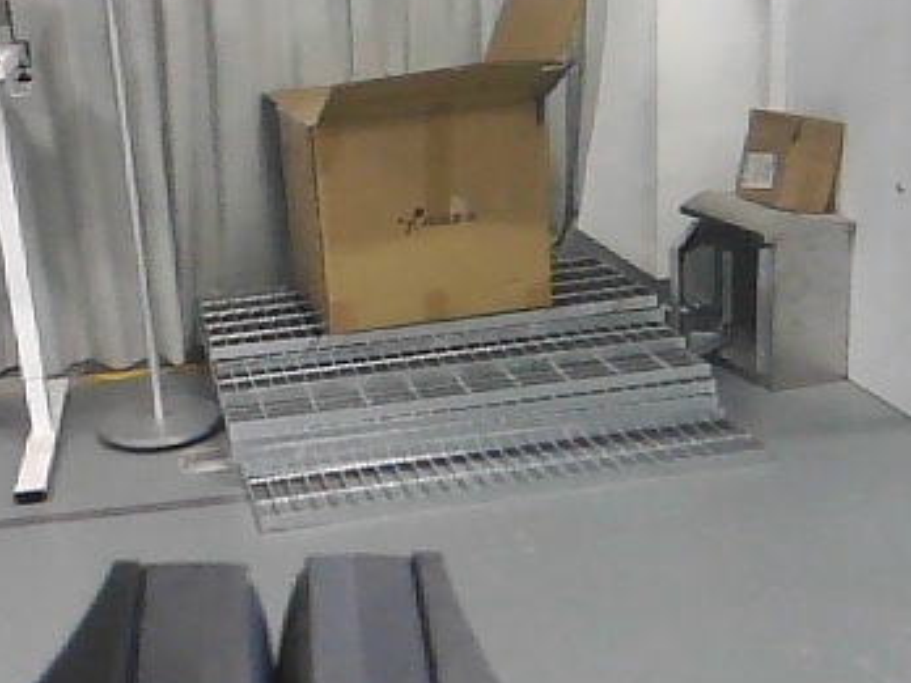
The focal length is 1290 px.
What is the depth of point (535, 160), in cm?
269.1
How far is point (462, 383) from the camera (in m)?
2.62
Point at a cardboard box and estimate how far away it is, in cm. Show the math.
Position in the image: (789, 166)
Opposite edges: (744, 153), (840, 171)
Apparent size = √((840 − 744)² + (171 − 153)²) = 98 px
True size ≈ 20.6 cm
Depth = focal length × true size ÷ apparent size = 1290 × 20.6 ÷ 98 = 271.2 cm
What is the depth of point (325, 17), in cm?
319.3
